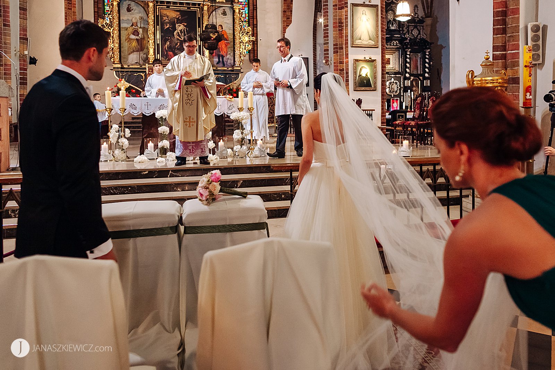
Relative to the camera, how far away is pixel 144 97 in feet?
31.9

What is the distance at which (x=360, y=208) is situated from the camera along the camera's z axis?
110 inches

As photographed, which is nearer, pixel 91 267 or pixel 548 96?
pixel 91 267

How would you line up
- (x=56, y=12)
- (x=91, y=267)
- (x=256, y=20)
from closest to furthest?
(x=91, y=267), (x=56, y=12), (x=256, y=20)

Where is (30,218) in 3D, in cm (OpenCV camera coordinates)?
(-110, 15, 206)

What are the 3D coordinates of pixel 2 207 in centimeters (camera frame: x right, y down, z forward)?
(-197, 16, 332)

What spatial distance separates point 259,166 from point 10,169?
372 cm

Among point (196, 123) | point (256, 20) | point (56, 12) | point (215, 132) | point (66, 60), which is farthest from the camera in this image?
point (256, 20)

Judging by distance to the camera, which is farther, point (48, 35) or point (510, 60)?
point (48, 35)

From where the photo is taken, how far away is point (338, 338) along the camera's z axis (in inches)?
71.8

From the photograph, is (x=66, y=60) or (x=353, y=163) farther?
(x=353, y=163)

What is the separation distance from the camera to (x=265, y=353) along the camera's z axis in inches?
66.7

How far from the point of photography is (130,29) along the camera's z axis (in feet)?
50.4

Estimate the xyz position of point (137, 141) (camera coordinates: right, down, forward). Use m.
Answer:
(-4.31, -1.35, 14.26)

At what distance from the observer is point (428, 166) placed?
7.85 m

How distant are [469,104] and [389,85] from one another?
689 inches

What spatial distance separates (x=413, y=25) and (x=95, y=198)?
1839cm

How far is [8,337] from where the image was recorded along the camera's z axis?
1458mm

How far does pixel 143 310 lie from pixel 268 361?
1.52 metres

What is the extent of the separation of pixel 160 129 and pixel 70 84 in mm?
6727

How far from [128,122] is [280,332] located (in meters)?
14.3

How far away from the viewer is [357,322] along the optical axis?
283 cm

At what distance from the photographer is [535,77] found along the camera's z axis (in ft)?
21.8
